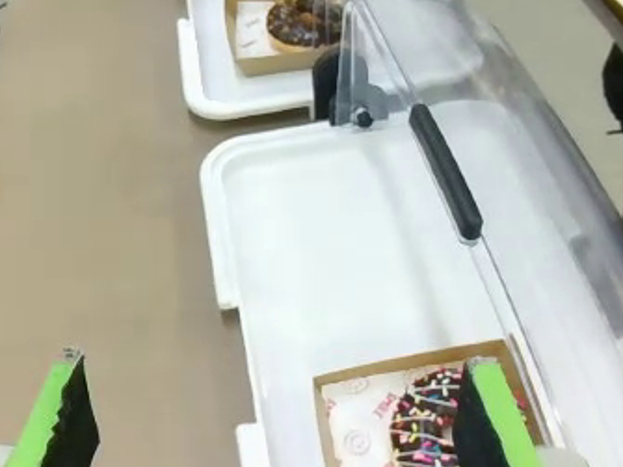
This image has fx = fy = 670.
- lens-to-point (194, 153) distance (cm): 64
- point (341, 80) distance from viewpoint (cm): 59
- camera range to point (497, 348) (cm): 46
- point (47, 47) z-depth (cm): 77
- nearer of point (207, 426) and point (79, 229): point (207, 426)
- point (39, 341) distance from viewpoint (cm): 52
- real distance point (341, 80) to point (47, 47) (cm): 41
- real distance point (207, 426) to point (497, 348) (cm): 21
